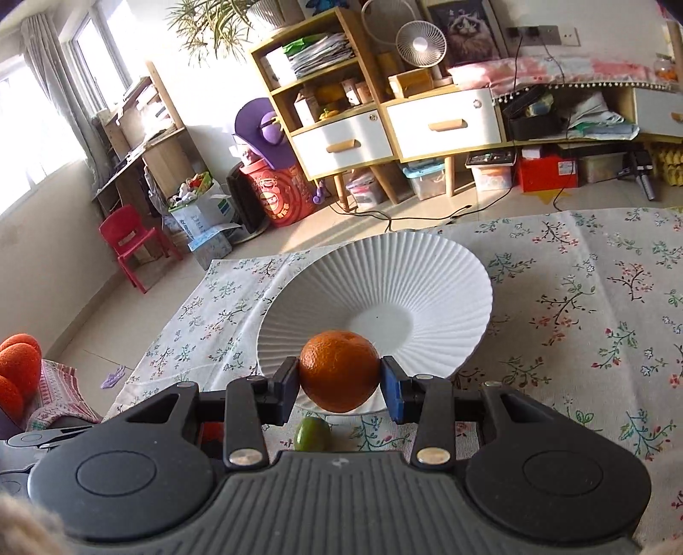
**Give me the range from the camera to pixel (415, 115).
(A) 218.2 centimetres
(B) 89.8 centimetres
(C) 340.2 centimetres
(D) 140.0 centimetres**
B

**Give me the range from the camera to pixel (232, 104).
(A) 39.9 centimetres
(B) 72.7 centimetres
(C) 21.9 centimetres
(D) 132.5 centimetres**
D

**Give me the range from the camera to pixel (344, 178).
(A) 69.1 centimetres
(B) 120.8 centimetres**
B

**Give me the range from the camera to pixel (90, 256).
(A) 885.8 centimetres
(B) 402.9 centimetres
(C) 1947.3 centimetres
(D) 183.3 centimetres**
D

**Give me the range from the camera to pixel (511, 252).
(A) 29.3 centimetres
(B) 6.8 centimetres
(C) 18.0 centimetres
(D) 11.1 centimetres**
A

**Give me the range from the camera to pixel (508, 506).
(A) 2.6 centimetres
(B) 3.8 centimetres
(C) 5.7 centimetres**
B

